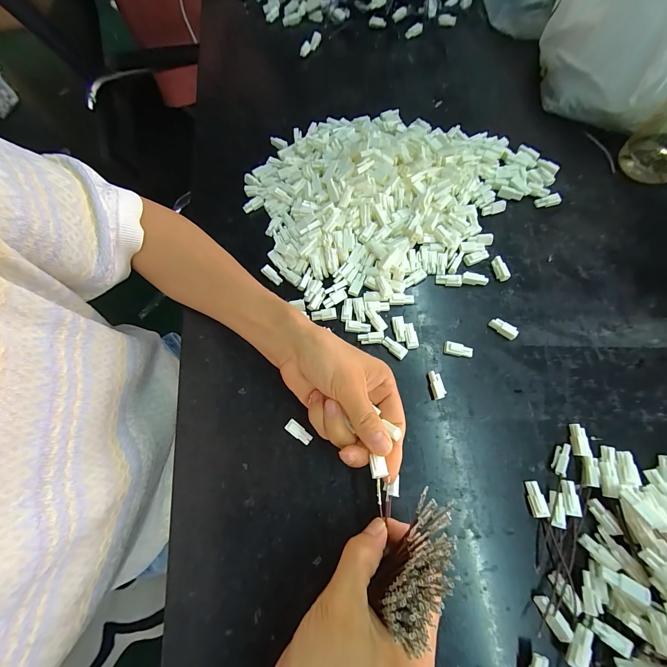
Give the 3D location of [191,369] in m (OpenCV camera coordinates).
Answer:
(-0.140, 0.036, 0.298)

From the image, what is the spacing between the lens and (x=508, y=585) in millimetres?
226

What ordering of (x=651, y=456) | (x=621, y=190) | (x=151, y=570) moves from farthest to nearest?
(x=151, y=570) → (x=621, y=190) → (x=651, y=456)

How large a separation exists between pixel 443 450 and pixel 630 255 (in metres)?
0.289

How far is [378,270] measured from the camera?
30.8cm

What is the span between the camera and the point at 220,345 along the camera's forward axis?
30.1cm

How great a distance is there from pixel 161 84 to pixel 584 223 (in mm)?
1060

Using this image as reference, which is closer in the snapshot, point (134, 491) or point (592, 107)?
point (134, 491)

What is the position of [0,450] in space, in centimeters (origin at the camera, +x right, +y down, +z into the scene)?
(-18.6, 6.6, 16.9)

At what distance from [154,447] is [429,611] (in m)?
0.257

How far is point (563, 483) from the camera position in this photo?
9.56 inches

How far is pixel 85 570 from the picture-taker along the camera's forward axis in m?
0.213

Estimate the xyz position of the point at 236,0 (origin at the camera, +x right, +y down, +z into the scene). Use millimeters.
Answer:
(-184, -627, 568)

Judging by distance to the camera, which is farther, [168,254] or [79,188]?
[168,254]

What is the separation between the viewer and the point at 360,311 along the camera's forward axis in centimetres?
30.2

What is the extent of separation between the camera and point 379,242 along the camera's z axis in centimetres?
31.9

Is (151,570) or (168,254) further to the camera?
(151,570)

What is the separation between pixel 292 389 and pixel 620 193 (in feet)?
1.397

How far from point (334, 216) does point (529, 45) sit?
402 mm

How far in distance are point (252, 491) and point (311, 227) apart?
26.0 centimetres

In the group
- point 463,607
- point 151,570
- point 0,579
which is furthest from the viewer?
point 151,570

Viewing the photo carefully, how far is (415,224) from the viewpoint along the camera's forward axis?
12.50 inches

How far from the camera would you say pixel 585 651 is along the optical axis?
20.0 centimetres
